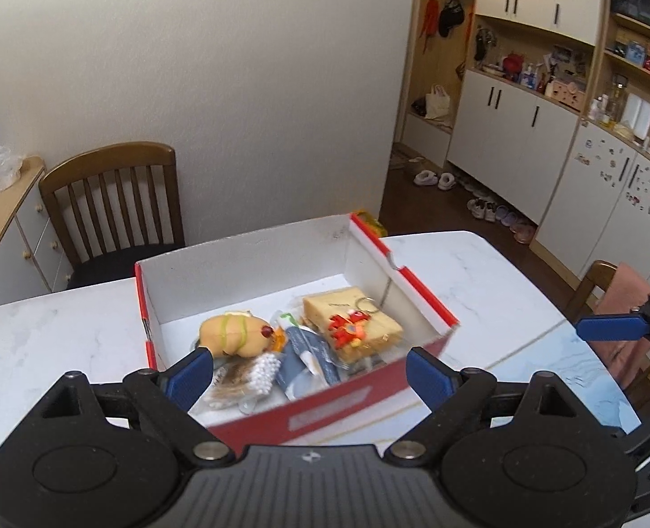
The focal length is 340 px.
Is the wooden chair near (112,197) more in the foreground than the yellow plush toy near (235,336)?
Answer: no
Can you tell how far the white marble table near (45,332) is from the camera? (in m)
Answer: about 0.357 m
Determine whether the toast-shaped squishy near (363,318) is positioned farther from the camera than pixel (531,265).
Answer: no
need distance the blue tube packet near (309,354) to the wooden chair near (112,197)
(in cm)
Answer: about 95.9 cm
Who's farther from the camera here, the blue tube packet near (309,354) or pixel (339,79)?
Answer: pixel (339,79)
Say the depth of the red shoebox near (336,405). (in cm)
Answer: about 28.7 cm
